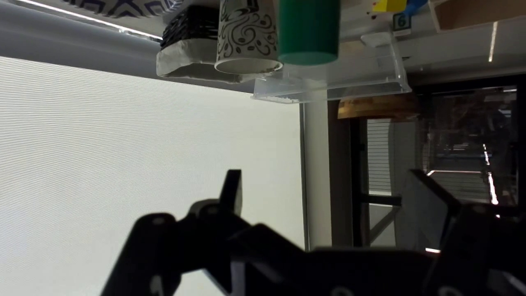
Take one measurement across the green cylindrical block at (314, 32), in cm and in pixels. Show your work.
True span ≈ 2.6 cm
Edges: (279, 32), (339, 32)
Span in the image = 339 - 279 = 60 px
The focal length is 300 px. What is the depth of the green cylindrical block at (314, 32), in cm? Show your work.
Depth = focal length * true span / span in the image = 300 * 2.6 / 60 = 13.0 cm
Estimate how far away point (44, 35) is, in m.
0.527
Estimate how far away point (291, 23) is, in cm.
13.2
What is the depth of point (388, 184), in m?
1.365
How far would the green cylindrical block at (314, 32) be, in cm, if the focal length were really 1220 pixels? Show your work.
Depth = focal length * true span / span in the image = 1220 * 2.6 / 60 = 52.9 cm
